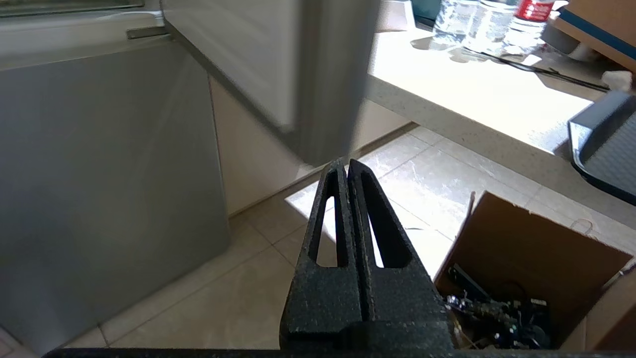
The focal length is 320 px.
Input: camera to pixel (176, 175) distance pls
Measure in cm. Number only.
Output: 88.2
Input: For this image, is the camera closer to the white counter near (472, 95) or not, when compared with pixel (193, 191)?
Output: Yes
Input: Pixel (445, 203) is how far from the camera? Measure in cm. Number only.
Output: 155.2
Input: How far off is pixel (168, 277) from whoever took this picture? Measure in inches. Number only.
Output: 40.7
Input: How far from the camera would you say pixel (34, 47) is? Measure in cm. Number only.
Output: 55.7
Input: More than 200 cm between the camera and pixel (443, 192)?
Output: No
